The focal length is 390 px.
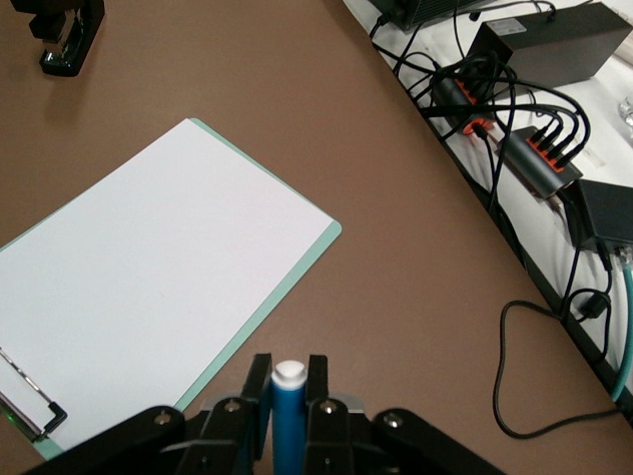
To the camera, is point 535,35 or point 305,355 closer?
point 305,355

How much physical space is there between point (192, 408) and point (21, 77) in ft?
1.390

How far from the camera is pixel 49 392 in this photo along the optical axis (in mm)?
299

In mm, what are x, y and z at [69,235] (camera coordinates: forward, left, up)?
(362, 232, 1)

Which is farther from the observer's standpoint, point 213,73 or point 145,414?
point 213,73

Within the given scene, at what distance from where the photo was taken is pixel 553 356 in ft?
1.243

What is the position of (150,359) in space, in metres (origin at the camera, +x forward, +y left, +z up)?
(0.322, 0.138, -0.102)

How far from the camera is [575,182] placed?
470 millimetres

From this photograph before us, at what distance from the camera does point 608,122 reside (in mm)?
580

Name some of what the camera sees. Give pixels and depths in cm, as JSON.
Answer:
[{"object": "slim bright-blue marker", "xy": [286, 423], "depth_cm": 15.0}]

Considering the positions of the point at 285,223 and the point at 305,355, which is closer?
the point at 305,355

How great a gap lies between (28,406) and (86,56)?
40.2 cm

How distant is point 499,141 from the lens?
51.7 cm

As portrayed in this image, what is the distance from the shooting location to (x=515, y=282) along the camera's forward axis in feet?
1.354

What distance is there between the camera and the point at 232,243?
0.384 meters

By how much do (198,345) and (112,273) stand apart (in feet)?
0.346

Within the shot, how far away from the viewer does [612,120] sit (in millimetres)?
583

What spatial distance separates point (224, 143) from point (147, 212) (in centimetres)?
11.9
